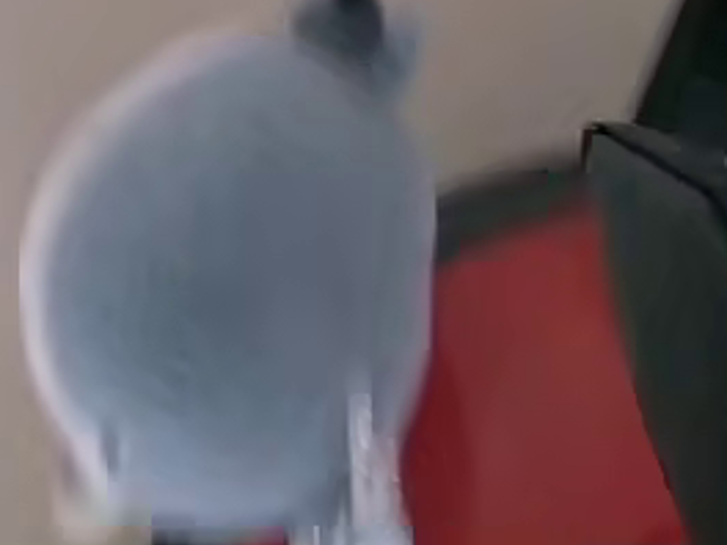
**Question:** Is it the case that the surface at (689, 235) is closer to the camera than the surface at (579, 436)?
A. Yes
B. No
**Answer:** A

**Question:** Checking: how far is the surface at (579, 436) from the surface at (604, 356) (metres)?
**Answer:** 0.020m.

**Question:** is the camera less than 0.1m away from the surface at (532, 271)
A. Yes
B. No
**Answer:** B

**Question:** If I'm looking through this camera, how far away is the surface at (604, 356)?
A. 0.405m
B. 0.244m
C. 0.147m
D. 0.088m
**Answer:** B

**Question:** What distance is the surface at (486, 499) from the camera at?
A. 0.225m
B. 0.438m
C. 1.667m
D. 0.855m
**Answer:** A

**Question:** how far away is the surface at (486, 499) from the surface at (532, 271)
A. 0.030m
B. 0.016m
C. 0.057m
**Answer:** C

